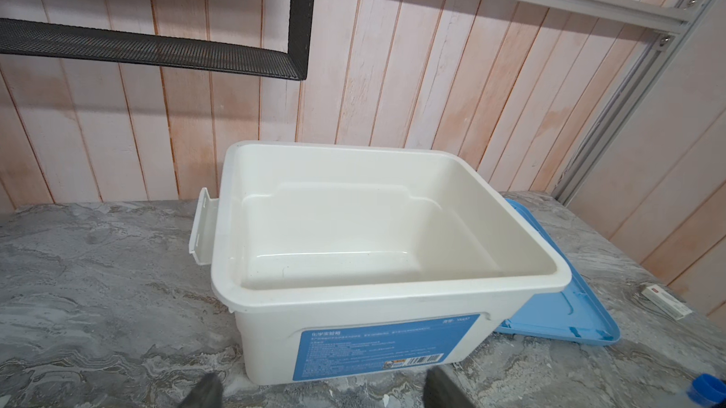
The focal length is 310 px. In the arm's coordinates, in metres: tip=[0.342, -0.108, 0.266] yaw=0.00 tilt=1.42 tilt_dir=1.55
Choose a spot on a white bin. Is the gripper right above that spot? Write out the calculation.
White bin: pixel (391, 296)
Where the gripper would land: below the picture
Gap right in the picture ≈ 0.066 m
Gap up in the picture ≈ 0.108 m
Picture right, in the arm's axes = (cos(yaw), sin(yaw)) = (cos(0.00), sin(0.00)) = (1.000, 0.000)
Picture up, in the arm's axes = (-sin(yaw), cos(yaw)) = (0.000, 1.000)
Move = gap right · picture right + gap up · picture up = 0.066 · (1.000, 0.000) + 0.108 · (0.000, 1.000) = (0.066, 0.108) m
Target = tip + move = (0.342, -0.108) + (0.066, 0.108) = (0.408, 0.000) m
Distance to move = √(0.066² + 0.108²) = 0.127 m
Lined up (within 0.02 m)? 0.127 ≥ 0.02, so no
